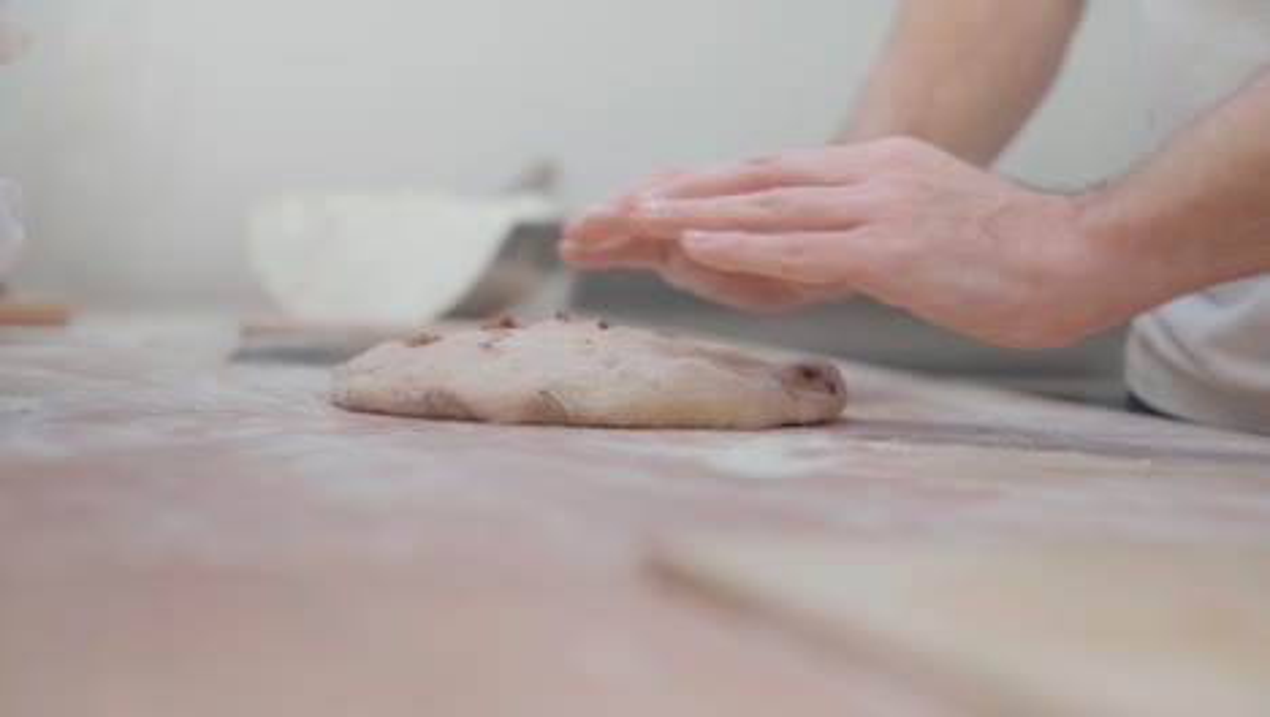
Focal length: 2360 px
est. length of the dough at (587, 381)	180 mm
